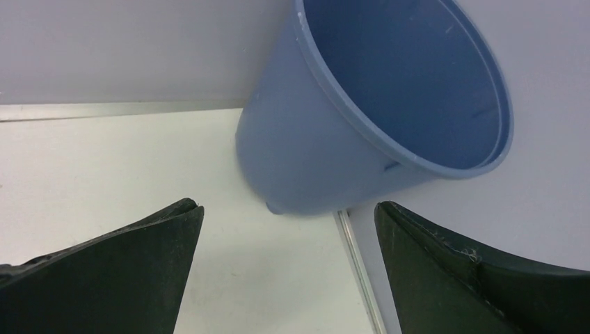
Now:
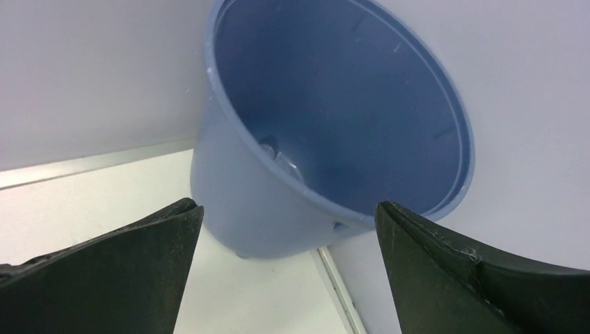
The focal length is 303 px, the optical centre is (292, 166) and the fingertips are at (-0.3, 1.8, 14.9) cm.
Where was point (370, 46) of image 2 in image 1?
[423, 26]
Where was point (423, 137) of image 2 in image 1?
[462, 115]
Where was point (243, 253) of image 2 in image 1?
[277, 207]
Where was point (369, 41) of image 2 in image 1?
[423, 20]
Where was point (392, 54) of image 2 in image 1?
[444, 35]
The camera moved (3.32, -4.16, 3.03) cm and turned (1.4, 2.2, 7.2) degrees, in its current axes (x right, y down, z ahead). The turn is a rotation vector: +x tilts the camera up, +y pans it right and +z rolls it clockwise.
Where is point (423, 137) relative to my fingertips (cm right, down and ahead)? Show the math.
Match in image 1: (462, 115)
Lens distortion: small
Without the rotation = (462, 115) rotated by (-1.4, -2.2, -7.2) degrees = (439, 104)
Shift in y = 104 - 137 = -33 px
Pixels from centre = 104 - 166 = -62 px
Depth = (focal length * move down - pixels from centre * move ahead) / shift = (303 * (-4.16) - (-62) * 3.03) / (-33) = (-1260.48 - (-187.86)) / (-33) = -1072.62 / (-33) = 32.5 cm
Right of the camera = (x - centre x) * depth / focal length = (423 - 292) * 32.5 / 303 = 14.1 cm
Down from the camera = (y - centre y) * depth / focal length = (137 - 166) * 32.5 / 303 = -3.1 cm
Offset = (right, down, depth) - fingertips = (14.1, -3.1, 32.5) - (-0.3, 1.8, 14.9) = (14.4, -4.9, 17.6) cm
Between the fingers? no
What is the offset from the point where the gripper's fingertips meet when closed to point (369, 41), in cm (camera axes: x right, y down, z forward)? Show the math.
Match in image 1: (423, 20)
Lens distortion: small
Without the rotation = (423, 20) rotated by (-1.4, -2.2, -7.2) degrees = (390, 17)
Shift in y = 17 - 41 = -24 px
Pixels from centre = 17 - 166 = -149 px
Depth = (focal length * move down - pixels from centre * move ahead) / shift = (303 * (-4.16) - (-149) * 3.03) / (-24) = (-1260.48 - (-451.47)) / (-24) = -809.01 / (-24) = 33.7 cm
Right of the camera = (x - centre x) * depth / focal length = (369 - 292) * 33.7 / 303 = 8.6 cm
Down from the camera = (y - centre y) * depth / focal length = (41 - 166) * 33.7 / 303 = -13.9 cm
Offset = (right, down, depth) - fingertips = (8.6, -13.9, 33.7) - (-0.3, 1.8, 14.9) = (8.9, -15.7, 18.8) cm
Between the fingers? no
